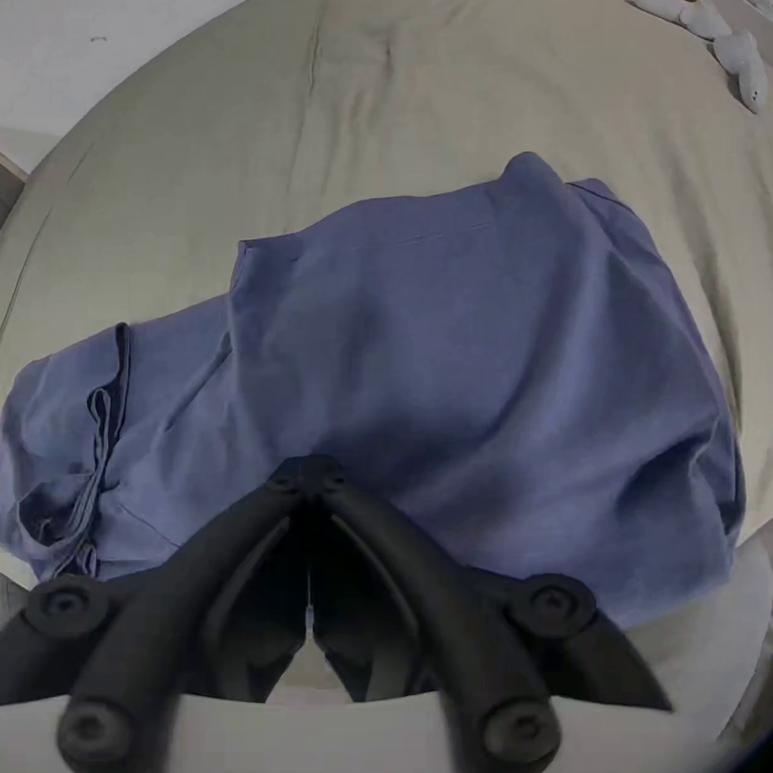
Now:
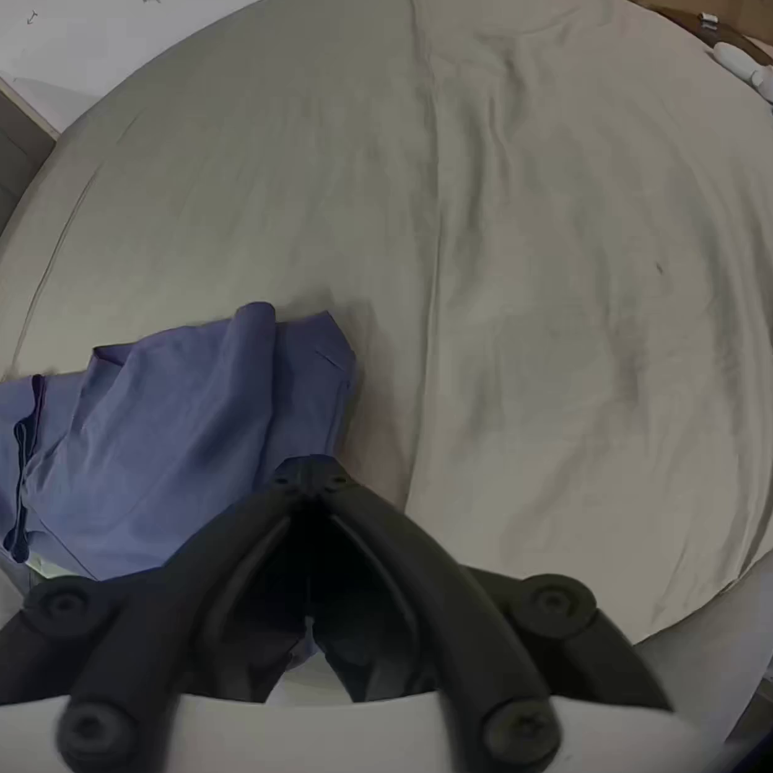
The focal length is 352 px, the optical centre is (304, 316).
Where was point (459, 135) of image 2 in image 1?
[321, 132]
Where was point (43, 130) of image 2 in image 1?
[12, 173]
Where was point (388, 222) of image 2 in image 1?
[243, 228]
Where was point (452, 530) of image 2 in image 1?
hidden
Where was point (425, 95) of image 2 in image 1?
[301, 100]
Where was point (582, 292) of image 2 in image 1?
[421, 265]
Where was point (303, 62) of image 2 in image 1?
[212, 87]
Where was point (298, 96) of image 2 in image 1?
[201, 121]
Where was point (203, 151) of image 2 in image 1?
[124, 184]
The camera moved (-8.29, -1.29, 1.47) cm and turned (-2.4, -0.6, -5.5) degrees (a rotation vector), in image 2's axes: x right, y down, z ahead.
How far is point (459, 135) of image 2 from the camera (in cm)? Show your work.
In image 1: (321, 132)
Lens distortion: too large to triangulate
Estimated depth ≈ 21.6 cm
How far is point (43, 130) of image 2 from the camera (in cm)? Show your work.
In image 1: (12, 173)
Lens distortion: too large to triangulate
Estimated depth ≈ 88.4 cm
